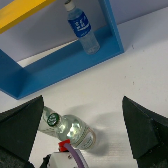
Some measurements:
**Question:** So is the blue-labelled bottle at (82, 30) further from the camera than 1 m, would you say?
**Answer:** No

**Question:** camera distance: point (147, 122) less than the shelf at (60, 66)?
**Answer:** Yes

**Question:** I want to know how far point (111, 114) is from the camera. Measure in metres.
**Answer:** 0.403

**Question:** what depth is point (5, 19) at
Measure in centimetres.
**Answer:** 41.3

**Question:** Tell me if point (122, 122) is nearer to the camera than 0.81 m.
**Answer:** Yes

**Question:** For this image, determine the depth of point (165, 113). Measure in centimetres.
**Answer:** 34.2

